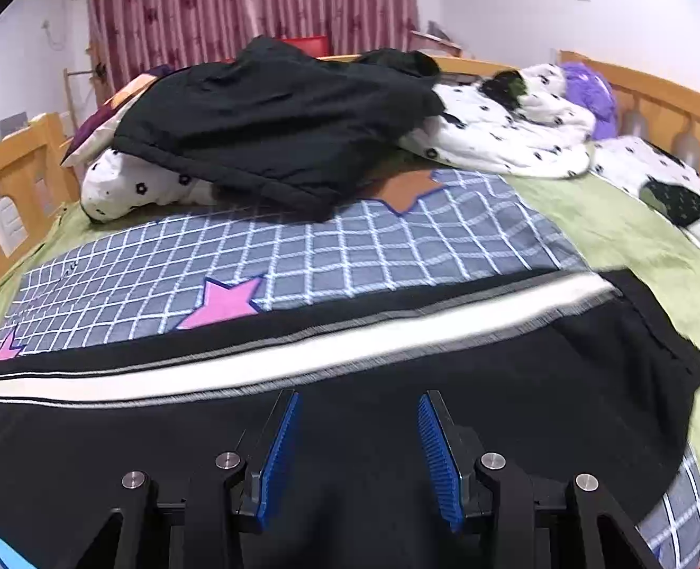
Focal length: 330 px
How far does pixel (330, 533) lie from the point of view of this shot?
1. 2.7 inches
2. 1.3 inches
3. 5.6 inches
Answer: 3. 5.6 inches
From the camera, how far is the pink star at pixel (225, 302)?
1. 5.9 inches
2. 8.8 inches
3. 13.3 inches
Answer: 3. 13.3 inches
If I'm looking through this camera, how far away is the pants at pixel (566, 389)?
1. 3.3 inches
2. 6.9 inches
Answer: 2. 6.9 inches
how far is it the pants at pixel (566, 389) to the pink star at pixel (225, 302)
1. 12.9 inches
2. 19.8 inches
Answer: 1. 12.9 inches
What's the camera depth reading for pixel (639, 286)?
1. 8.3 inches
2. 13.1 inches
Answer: 1. 8.3 inches
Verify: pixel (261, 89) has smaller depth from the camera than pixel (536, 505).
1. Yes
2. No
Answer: 2. No
